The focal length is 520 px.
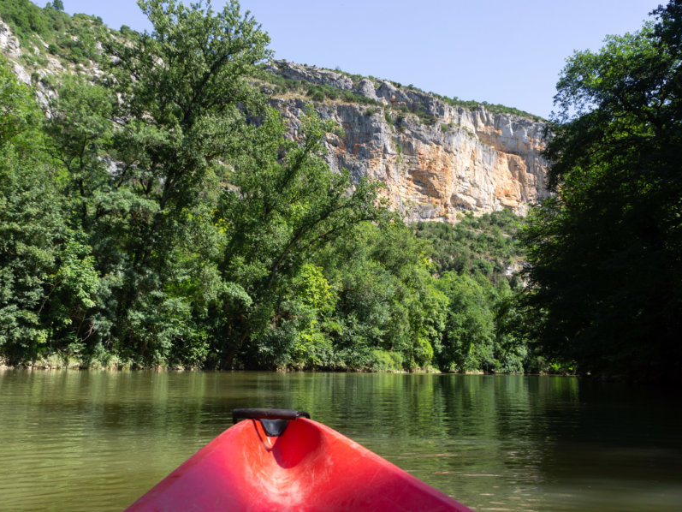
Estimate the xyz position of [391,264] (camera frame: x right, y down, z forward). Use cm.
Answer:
(411, 67, 4213)

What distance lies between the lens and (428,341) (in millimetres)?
44537

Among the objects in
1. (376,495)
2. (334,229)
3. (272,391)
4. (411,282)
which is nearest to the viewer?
(376,495)

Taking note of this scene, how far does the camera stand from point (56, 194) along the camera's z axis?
754 inches

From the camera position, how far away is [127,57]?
20.9 meters

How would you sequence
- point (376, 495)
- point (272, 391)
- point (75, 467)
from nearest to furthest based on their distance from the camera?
point (376, 495) → point (75, 467) → point (272, 391)

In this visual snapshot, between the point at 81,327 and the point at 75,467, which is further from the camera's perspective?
the point at 81,327

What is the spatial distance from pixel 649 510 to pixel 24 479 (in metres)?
3.83

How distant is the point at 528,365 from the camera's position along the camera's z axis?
6321 centimetres

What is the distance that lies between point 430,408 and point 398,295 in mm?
31516

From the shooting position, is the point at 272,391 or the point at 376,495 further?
the point at 272,391

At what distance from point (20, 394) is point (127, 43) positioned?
1839 centimetres

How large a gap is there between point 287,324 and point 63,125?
1337 centimetres

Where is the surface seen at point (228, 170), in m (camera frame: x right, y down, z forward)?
(-5.02, -3.81, 23.17)

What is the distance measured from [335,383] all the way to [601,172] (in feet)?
41.3

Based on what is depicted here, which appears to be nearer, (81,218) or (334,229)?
(81,218)

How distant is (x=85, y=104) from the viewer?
19914 mm

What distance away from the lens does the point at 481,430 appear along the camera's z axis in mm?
6267

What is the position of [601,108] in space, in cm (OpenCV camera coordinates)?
(832, -471, 1651)

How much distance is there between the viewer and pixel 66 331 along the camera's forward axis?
20021 millimetres

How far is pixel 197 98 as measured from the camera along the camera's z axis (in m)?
21.7

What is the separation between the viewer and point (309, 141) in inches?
976

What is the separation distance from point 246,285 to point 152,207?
6.64m
